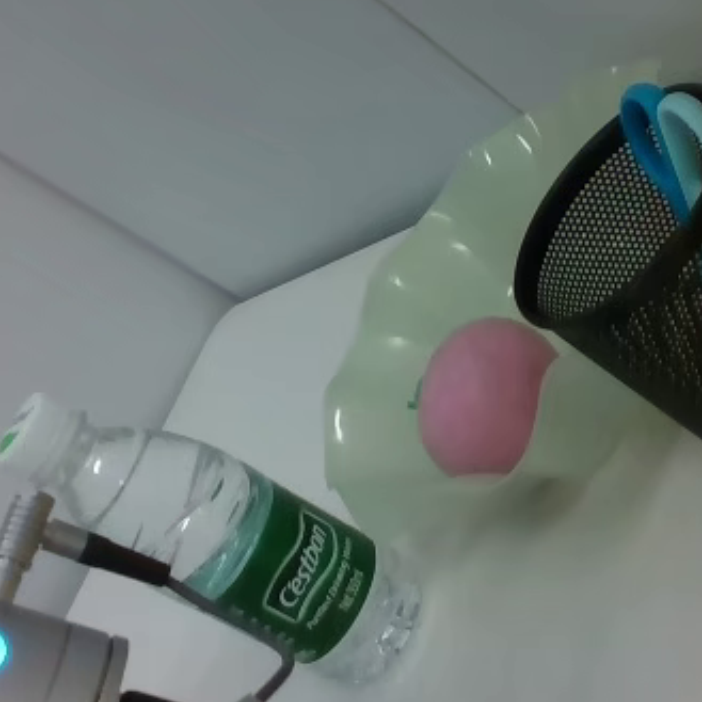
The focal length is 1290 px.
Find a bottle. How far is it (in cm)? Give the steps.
Location: (286, 566)
Endpoints: (23, 406), (406, 643)
Size in the image = sqrt((406 - 23)^2 + (643 - 406)^2) = 450 px
Real size ≈ 17.7 cm
Depth = focal length * real size / size in the image = 1290 * 17.7 / 450 = 50.7 cm
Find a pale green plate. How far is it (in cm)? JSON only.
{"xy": [449, 276], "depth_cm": 59.9}
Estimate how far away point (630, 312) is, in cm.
34.3
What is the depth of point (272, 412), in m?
0.80
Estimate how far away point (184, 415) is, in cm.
94.7
